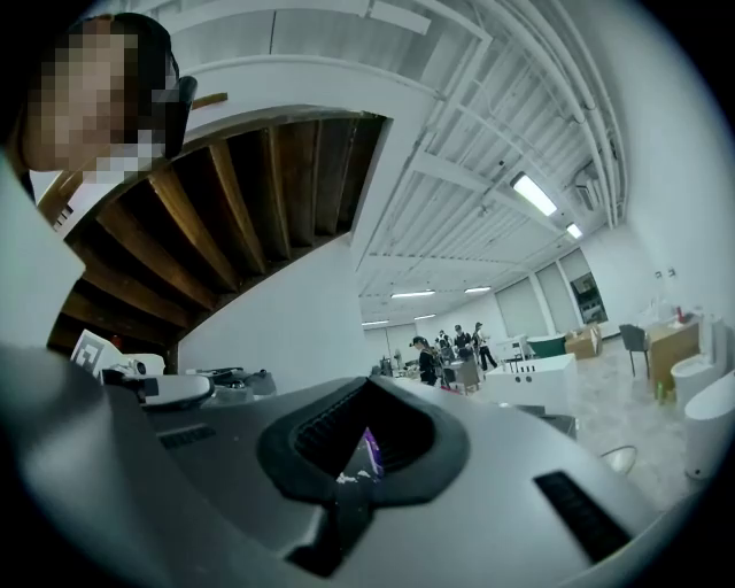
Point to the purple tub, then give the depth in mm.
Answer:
(372, 448), 280 mm

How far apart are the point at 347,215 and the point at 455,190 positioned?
4.023 feet

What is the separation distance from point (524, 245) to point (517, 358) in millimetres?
3197

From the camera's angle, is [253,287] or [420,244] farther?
[420,244]

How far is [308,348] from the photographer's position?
55.92 inches

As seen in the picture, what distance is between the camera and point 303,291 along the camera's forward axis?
1560mm

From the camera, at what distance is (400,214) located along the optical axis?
75.76 inches

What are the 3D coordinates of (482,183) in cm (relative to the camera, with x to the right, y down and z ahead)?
(115.1, -107.5, 137.4)

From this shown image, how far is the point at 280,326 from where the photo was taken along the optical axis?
4.576 feet

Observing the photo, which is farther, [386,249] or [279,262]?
[386,249]

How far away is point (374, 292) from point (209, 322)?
10.887 ft

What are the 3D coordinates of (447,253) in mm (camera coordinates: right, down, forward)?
(1419, -673, 2877)

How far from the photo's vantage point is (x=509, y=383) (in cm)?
212.6

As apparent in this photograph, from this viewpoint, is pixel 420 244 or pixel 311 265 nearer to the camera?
pixel 311 265

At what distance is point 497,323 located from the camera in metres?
4.037

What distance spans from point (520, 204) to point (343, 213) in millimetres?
2132

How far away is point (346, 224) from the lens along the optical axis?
1.884 m

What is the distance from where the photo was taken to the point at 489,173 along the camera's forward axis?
1.426 m
